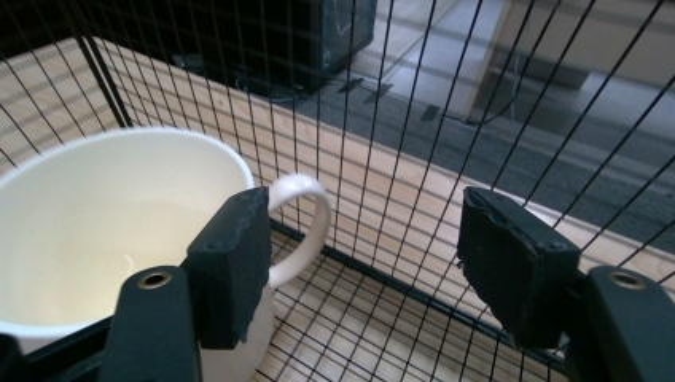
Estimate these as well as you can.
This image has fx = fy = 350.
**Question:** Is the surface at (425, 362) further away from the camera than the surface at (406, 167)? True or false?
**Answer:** False.

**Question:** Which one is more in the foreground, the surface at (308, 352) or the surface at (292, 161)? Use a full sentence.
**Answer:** Measured from the camera, the closer of the surface at (308, 352) and the surface at (292, 161) is the surface at (308, 352).

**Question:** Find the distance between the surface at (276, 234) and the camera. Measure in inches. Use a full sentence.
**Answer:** The surface at (276, 234) is at a depth of 8.9 inches.

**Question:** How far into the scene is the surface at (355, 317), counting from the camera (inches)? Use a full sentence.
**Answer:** The distance from the camera to the surface at (355, 317) is 7.4 inches.

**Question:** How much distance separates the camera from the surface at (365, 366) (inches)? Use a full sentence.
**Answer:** Measured from the camera, the surface at (365, 366) is 6.7 inches away.

